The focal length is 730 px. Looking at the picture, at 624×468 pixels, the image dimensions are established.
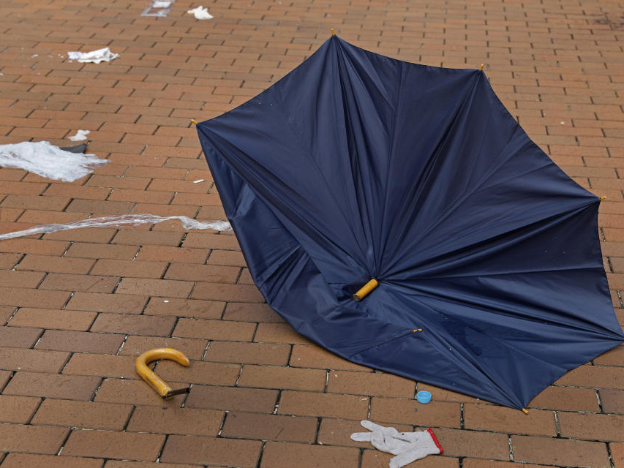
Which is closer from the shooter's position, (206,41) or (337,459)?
(337,459)

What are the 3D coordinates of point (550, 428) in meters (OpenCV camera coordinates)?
(0.96, 0.78, 2.91)

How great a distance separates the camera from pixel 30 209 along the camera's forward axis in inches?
171

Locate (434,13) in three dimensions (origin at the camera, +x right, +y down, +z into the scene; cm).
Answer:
(121, -218, 718)

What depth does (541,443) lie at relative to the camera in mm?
2853

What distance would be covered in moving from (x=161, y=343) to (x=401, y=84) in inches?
64.5

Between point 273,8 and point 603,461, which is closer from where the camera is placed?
point 603,461

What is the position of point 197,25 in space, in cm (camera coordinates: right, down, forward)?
(-109, -198, 691)

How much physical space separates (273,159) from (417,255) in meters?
0.79

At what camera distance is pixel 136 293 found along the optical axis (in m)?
3.68

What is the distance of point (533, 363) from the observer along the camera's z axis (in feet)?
10.2

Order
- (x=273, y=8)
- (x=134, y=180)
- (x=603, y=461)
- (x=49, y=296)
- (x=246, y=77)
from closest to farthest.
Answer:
(x=603, y=461), (x=49, y=296), (x=134, y=180), (x=246, y=77), (x=273, y=8)

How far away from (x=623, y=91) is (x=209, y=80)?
10.8 feet

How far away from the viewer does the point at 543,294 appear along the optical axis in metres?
3.25

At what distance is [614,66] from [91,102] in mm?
4301

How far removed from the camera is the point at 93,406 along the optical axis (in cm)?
303

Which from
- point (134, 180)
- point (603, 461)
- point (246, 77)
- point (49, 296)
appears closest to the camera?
point (603, 461)

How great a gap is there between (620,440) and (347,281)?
1293 mm

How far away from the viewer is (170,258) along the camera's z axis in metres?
3.95

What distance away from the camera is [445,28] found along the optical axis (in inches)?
269

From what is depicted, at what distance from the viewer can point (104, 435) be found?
2899mm

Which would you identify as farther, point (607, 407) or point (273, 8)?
point (273, 8)

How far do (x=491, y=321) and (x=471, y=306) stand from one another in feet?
0.38
